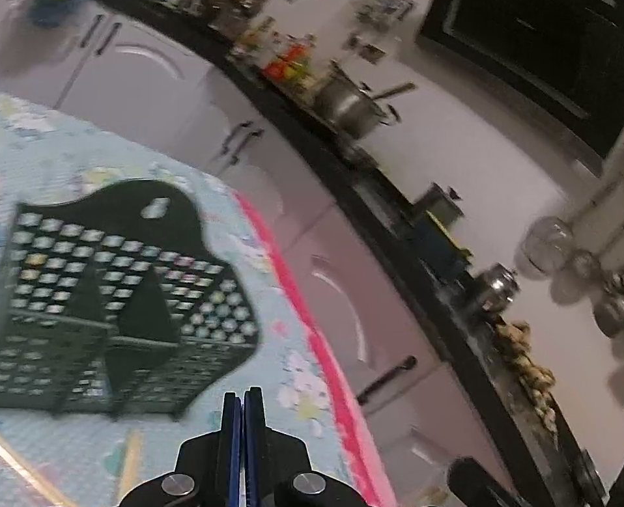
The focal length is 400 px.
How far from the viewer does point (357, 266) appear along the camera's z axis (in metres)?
0.738

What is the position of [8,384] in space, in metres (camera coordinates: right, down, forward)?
(-0.177, 0.073, 0.178)

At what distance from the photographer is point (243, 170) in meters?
1.027

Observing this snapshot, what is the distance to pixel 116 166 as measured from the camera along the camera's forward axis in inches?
20.38

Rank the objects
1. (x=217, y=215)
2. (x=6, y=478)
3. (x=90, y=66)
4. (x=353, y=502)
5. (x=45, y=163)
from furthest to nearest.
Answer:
(x=90, y=66), (x=217, y=215), (x=45, y=163), (x=6, y=478), (x=353, y=502)

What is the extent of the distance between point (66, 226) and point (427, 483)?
0.595 m

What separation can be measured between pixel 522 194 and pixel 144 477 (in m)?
1.217

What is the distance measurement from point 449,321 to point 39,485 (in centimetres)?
55.8

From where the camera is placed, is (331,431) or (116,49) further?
(116,49)

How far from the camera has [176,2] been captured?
4.783 feet

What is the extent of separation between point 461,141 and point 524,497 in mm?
1121

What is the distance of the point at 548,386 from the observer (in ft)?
2.533

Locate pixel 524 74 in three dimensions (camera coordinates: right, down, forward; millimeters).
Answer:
(698, -584, 1063)

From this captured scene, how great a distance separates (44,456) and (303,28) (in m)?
2.068

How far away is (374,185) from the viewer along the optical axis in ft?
4.003

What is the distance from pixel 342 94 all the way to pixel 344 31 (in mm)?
817

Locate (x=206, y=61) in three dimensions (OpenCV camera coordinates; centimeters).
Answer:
(-33.0, -68.0, 125.2)

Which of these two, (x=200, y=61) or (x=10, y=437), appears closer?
(x=10, y=437)

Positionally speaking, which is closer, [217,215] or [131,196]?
[131,196]

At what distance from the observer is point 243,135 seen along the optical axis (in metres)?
1.058

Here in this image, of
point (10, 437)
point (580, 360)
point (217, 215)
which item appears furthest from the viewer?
point (580, 360)

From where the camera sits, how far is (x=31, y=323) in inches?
6.14

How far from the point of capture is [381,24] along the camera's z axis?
64.25 inches
